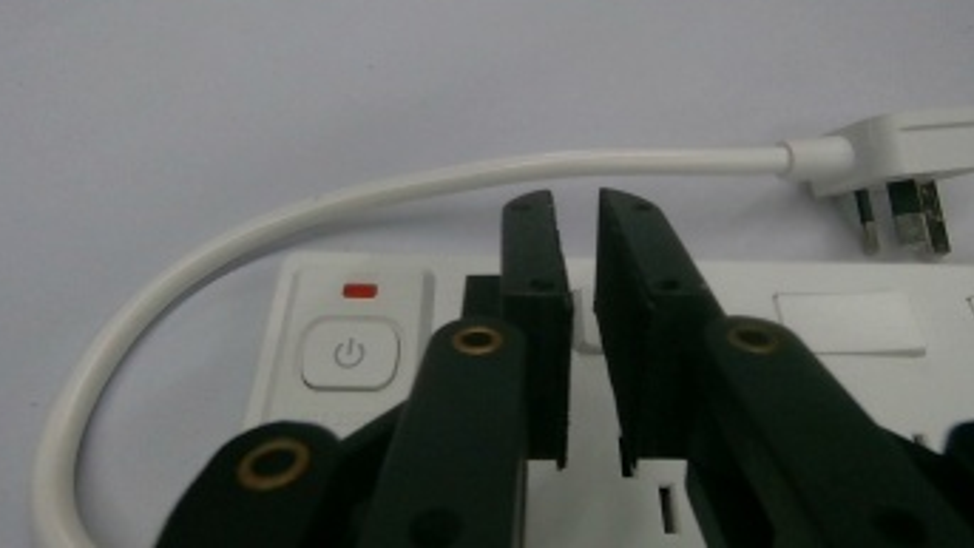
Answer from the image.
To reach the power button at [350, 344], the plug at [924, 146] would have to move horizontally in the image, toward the left.
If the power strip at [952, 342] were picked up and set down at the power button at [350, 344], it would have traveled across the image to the left.
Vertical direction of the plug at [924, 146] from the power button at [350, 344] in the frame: up
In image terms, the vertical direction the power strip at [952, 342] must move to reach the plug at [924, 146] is up.
